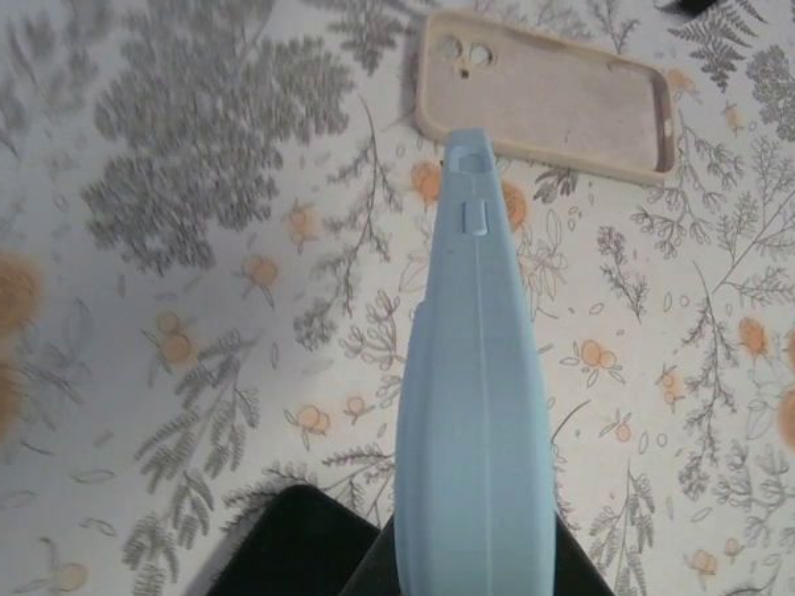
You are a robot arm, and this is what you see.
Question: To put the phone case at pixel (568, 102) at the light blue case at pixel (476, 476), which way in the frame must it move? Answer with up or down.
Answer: down

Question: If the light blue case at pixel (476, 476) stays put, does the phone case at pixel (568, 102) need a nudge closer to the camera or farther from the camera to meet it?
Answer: closer

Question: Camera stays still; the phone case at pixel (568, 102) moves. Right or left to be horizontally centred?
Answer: left

